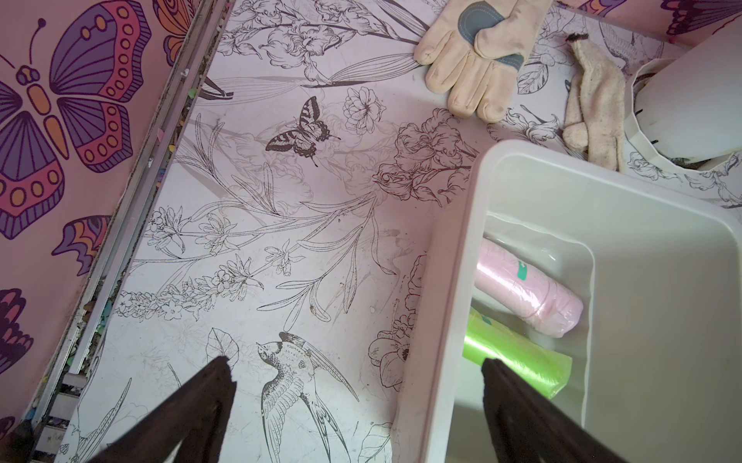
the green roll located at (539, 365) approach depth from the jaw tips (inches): 4.2
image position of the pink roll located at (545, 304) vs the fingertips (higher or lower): higher
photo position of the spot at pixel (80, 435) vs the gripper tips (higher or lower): lower
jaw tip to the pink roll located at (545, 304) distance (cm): 26.2
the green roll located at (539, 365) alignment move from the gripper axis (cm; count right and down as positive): +17.7, +14.0
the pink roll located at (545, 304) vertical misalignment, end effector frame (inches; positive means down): +4.0
